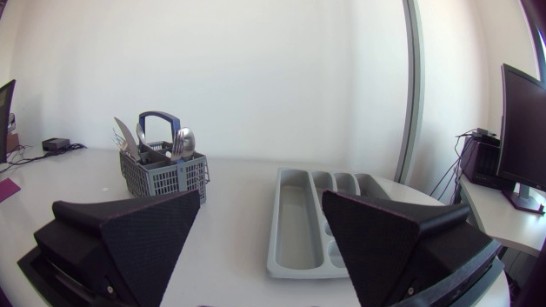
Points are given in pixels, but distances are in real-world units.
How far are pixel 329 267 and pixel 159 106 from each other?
83.3 cm

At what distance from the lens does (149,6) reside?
0.585 meters

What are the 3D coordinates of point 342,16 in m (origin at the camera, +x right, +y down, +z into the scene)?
(0.310, -0.590, 0.670)

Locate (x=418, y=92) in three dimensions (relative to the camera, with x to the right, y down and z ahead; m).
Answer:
(0.513, -0.203, 0.530)

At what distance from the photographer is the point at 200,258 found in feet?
0.908

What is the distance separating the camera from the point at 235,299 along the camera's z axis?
0.688 ft

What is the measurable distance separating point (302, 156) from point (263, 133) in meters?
0.197

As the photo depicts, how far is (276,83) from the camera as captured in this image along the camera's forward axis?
0.743 metres

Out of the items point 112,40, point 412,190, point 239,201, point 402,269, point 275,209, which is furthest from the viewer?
point 112,40

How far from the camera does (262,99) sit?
0.758m

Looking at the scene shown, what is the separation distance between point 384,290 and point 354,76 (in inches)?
33.66

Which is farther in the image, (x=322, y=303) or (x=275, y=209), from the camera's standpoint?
(x=275, y=209)

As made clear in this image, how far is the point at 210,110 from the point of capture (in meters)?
0.756

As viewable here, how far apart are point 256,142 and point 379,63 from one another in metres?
0.664

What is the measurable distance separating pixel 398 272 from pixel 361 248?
0.93 inches

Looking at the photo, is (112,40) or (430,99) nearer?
(112,40)

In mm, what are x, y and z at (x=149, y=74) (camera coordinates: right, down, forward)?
(-531, -339, 687)

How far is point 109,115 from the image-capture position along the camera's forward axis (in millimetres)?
715

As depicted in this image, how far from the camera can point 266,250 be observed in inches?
12.52

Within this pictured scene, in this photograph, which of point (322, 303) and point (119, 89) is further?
point (119, 89)

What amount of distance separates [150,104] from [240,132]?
423 mm

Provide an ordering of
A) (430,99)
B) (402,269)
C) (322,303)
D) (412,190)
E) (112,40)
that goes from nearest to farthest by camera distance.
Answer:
1. (402,269)
2. (322,303)
3. (412,190)
4. (112,40)
5. (430,99)

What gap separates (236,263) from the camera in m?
0.278
